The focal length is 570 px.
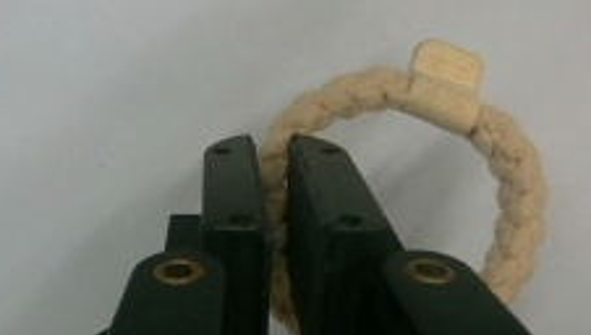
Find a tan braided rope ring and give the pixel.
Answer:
(516, 194)

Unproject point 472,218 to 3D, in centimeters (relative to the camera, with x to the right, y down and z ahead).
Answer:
(4.4, 1.3, 14.8)

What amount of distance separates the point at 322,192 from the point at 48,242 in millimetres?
90

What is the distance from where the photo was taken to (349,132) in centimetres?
15.3

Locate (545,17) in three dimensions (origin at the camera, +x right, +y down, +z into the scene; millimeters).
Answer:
(66, -40, 163)

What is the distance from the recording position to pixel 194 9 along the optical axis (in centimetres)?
16.0

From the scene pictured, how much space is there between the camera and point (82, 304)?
0.456 feet

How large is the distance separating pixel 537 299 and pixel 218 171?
0.092 meters

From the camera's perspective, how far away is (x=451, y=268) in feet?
0.254

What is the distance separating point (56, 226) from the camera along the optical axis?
0.471 ft

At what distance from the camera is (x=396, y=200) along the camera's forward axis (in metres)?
0.148

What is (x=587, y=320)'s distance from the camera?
0.143 m

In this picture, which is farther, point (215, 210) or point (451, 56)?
point (451, 56)

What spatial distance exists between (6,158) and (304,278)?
0.101 meters

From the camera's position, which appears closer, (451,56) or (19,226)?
(451,56)

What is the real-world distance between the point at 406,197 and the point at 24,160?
10.2cm

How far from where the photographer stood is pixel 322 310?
0.080 meters

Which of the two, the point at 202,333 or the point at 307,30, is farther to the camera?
the point at 307,30

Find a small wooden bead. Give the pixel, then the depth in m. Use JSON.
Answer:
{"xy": [445, 79], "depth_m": 0.106}
